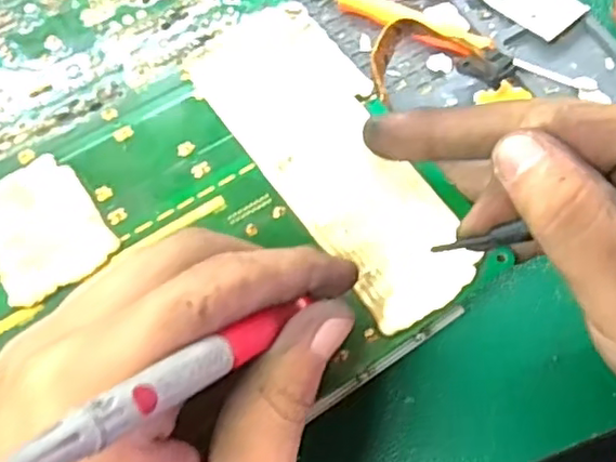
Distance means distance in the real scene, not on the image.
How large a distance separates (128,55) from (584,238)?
17.5cm

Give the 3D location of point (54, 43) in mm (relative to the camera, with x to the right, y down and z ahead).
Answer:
(-92, -68, 265)

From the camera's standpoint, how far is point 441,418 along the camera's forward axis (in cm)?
25.2

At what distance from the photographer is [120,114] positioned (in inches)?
9.79

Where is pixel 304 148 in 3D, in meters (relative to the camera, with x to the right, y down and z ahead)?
(0.000, -0.028, 0.237)

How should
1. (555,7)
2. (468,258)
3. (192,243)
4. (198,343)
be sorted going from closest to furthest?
1. (198,343)
2. (192,243)
3. (468,258)
4. (555,7)

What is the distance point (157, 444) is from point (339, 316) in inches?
1.98

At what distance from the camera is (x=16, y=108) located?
25.1 centimetres

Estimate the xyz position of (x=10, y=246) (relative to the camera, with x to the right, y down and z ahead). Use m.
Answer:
(-0.092, 0.005, 0.225)

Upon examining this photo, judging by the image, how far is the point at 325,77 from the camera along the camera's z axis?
25.0 cm

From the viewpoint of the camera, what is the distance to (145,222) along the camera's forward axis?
0.229m

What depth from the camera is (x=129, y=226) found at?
0.749ft

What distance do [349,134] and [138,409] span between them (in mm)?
140

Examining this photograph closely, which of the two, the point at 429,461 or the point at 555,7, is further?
the point at 555,7

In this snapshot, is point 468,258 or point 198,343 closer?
point 198,343

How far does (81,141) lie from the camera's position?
0.243 m

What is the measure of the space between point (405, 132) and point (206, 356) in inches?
4.26

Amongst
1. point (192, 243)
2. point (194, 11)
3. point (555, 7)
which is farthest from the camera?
point (555, 7)

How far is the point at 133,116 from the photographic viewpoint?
0.247 m

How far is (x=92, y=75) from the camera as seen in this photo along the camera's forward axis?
0.257 meters

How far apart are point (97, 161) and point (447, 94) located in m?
0.157

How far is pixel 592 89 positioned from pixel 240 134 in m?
0.163

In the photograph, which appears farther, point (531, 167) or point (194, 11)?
point (194, 11)
